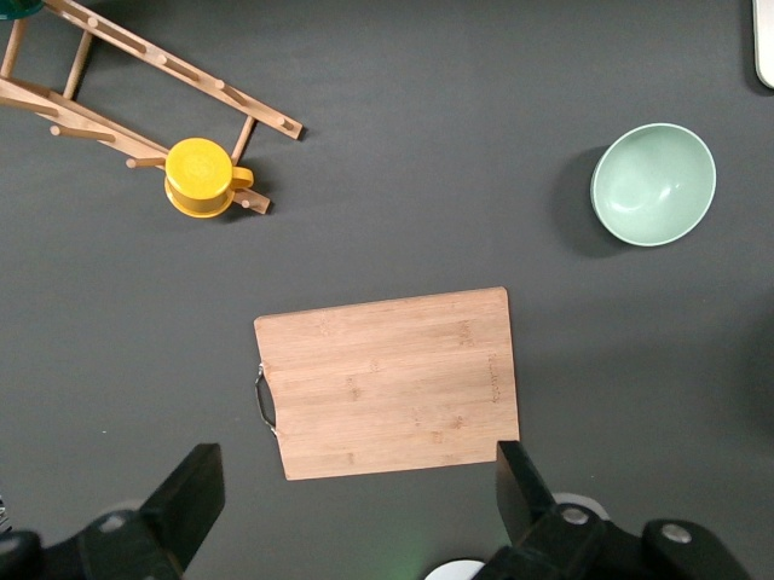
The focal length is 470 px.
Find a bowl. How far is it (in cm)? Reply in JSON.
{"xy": [654, 178], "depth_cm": 56.2}
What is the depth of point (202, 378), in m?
0.651
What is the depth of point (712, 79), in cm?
54.9
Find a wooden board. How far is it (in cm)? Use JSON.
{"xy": [393, 386], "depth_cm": 62.8}
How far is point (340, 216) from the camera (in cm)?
60.0
